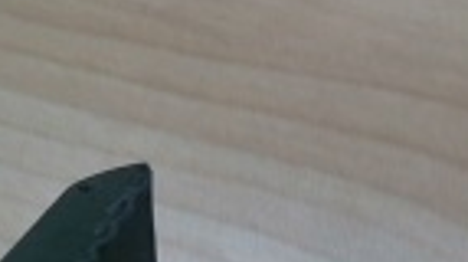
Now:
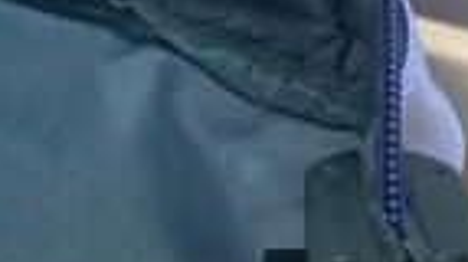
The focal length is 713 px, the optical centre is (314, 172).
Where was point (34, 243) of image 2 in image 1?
out of view
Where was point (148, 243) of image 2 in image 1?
out of view
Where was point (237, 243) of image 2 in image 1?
out of view
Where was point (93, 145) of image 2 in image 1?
out of view
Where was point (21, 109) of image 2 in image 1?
out of view
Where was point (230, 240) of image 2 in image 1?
out of view
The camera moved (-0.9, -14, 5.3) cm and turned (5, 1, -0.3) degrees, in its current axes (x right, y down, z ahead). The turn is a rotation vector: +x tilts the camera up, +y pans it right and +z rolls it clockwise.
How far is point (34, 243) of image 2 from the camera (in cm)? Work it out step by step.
In image 1: out of view, so can't triangulate
Depth ~ 18.5 cm
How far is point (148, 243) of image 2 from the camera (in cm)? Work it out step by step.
In image 1: out of view, so can't triangulate
Depth ~ 18.0 cm
